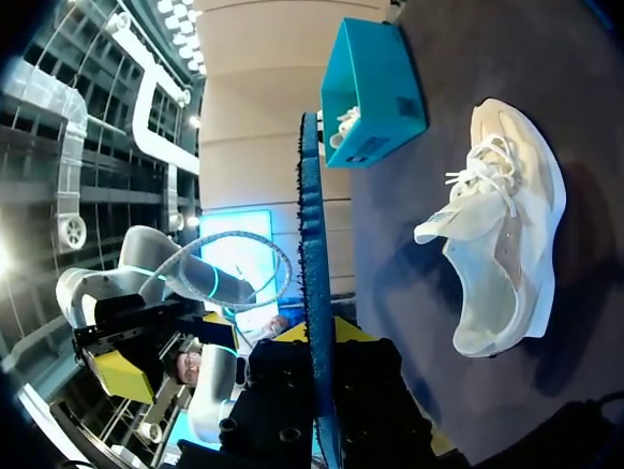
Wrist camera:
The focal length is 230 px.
### Estimate, in the real 3D scene, the distance from pixel 473,398 to pixel 147,172.
A: 170.6 inches
B: 248.8 inches
B

### Can you tell how far pixel 473,398 is from the camera?
A: 44.0 inches
B: 26.2 inches
C: 9.2 inches
D: 15.5 inches
C

### Which is closer to where the photo was taken from, pixel 147,172 or pixel 206,220?
A: pixel 147,172
B: pixel 206,220
B

### How far away does pixel 265,376 sit from the point where this was shot?
A: 1.7 inches
B: 2.5 inches
B

### Find the distance between pixel 386,208 and pixel 265,376.
A: 23.6 inches
B: 51.6 inches
A

### Which one is less deep in the scene, pixel 386,208 or pixel 257,103?
A: pixel 386,208
B: pixel 257,103
A

### At what distance from the camera does pixel 448,331 appear?
A: 13.4 inches
B: 6.4 inches
C: 27.8 inches
A

